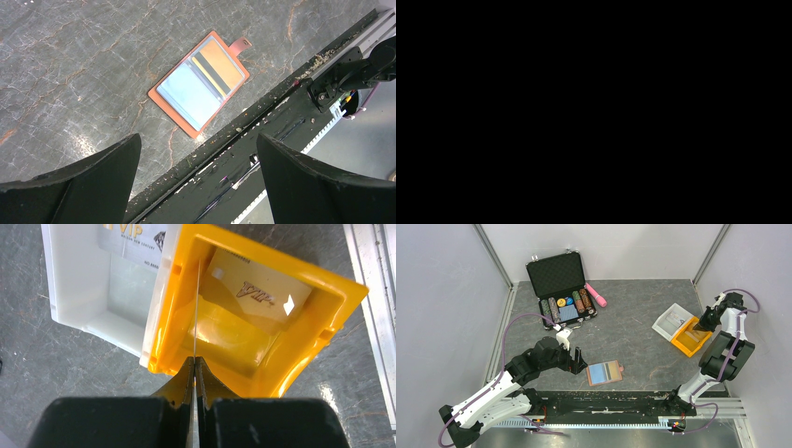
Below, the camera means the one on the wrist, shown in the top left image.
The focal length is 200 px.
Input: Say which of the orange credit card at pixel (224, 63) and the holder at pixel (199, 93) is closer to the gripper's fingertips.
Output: the holder
